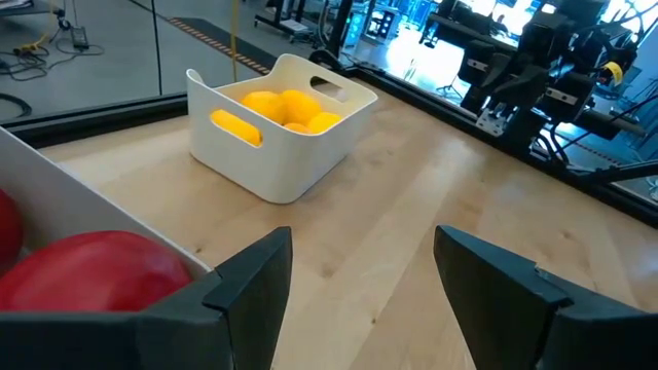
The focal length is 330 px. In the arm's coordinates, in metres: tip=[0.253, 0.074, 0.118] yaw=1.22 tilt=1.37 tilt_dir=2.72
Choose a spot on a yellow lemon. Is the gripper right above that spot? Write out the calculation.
Yellow lemon: pixel (222, 118)
Where the gripper would land: below the image
Gap right in the image: about -0.094 m
Gap up in the image: about 0.210 m
Image right, in the arm's axes = (cos(yaw), sin(yaw)) = (cos(1.22), sin(1.22)) = (0.344, 0.939)
Image up, in the arm's axes = (-sin(yaw), cos(yaw)) = (-0.939, 0.344)
Move = gap right * image right + gap up * image up = -0.094 * (0.344, 0.939) + 0.210 * (-0.939, 0.344) = (-0.230, -0.016) m
Goal = tip + move = (0.253, 0.074) + (-0.230, -0.016) = (0.023, 0.058) m
Length of the move = sqrt((-0.230)^2 + (-0.016)^2) = 0.231 m
Lined up (within 0.02 m)? 0.231 >= 0.02, so no
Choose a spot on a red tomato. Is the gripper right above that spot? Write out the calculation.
Red tomato: pixel (104, 270)
Where the gripper would land: below the image
Gap right in the image: about -0.077 m
Gap up in the image: about -0.009 m (as if seen from straight overhead; perspective puts the point's pixel above the landing spot)
Image right, in the arm's axes = (cos(yaw), sin(yaw)) = (cos(1.22), sin(1.22)) = (0.344, 0.939)
Image up, in the arm's axes = (-sin(yaw), cos(yaw)) = (-0.939, 0.344)
Move = gap right * image right + gap up * image up = -0.077 * (0.344, 0.939) + (-0.009) * (-0.939, 0.344) = (-0.018, -0.075) m
Goal = tip + move = (0.253, 0.074) + (-0.018, -0.075) = (0.235, -0.001) m
Length of the move = sqrt((-0.018)^2 + (-0.075)^2) = 0.077 m
Lined up (within 0.02 m)? 0.077 >= 0.02, so no
